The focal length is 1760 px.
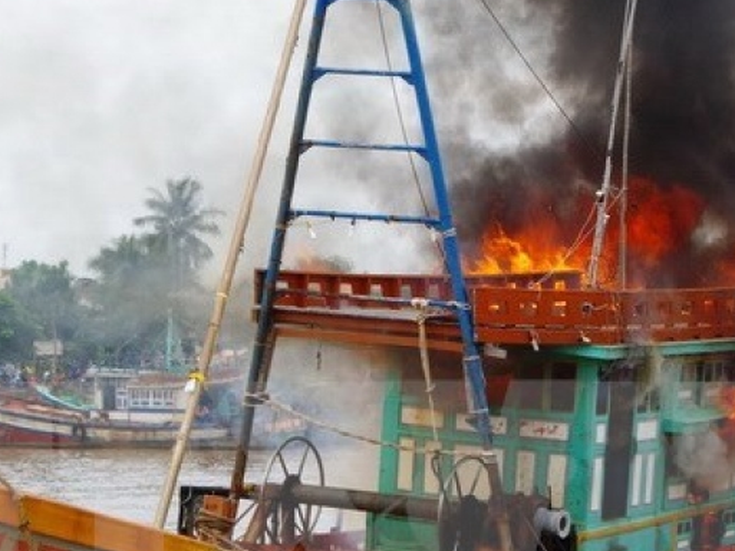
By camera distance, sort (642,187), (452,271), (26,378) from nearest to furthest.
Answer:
(452,271)
(642,187)
(26,378)

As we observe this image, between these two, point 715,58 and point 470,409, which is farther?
point 715,58

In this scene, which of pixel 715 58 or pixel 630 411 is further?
pixel 715 58

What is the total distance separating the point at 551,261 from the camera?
69.7 feet

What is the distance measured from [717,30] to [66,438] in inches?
1230

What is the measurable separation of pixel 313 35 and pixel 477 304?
2.70 meters

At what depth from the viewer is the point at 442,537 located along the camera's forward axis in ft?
49.2

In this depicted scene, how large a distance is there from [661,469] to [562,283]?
292 centimetres

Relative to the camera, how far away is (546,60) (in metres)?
24.5

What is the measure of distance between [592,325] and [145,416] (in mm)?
40372

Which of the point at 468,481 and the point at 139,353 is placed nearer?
the point at 468,481

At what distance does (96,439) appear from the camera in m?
52.6

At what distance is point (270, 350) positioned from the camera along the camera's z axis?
15843 mm

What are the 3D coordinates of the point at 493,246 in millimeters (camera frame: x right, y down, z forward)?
(1523, -356, 21343)

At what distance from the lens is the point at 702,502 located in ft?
57.9

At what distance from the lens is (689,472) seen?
17.3m

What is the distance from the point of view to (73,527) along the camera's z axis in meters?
12.4

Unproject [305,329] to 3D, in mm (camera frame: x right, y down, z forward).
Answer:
(-561, 484, 15775)

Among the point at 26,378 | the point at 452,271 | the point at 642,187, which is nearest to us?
the point at 452,271

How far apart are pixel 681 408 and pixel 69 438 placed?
36306mm

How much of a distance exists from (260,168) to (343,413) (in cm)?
319

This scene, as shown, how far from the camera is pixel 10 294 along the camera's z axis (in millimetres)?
37314

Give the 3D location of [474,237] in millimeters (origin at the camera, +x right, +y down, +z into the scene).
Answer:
(1378, -490, 22686)
